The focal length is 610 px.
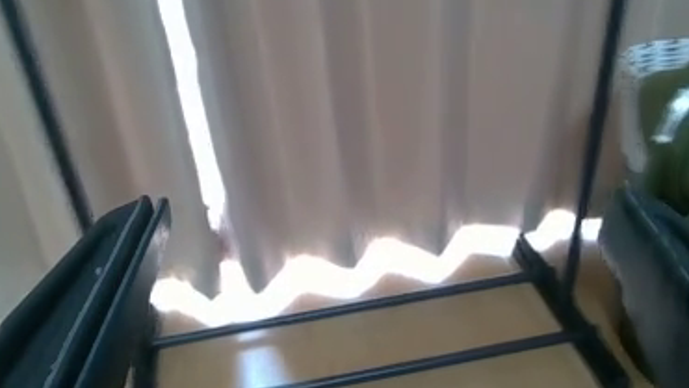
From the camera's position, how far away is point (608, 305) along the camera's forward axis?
107.2 cm

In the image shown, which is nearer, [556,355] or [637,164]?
[637,164]

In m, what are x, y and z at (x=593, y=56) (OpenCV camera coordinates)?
(0.424, -0.234, 1.063)

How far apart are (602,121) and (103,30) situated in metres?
0.742

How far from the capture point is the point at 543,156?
3.788ft

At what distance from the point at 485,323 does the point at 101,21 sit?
31.26 inches

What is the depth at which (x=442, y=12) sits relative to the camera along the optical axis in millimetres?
953

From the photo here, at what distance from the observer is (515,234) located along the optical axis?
1234 millimetres

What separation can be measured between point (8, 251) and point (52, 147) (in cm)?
40.9

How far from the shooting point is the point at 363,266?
3.923ft

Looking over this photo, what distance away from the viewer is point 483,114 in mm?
1089

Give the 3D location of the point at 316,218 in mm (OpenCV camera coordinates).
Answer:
(-54, 45, 1133)

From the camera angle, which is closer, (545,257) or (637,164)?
(637,164)

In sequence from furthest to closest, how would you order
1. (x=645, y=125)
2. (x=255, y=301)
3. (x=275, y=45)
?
(x=255, y=301) → (x=275, y=45) → (x=645, y=125)

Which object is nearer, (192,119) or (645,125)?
(645,125)

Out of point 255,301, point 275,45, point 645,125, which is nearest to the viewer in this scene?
point 645,125

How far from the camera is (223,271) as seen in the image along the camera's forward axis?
3.753 ft

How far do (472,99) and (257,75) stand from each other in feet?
1.221

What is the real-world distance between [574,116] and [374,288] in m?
0.485

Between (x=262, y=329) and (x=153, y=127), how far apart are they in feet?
1.319

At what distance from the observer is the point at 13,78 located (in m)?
0.882

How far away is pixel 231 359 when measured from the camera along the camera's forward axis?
104.1cm

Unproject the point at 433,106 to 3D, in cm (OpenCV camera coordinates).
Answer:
(14.8, -14.6, 103.8)
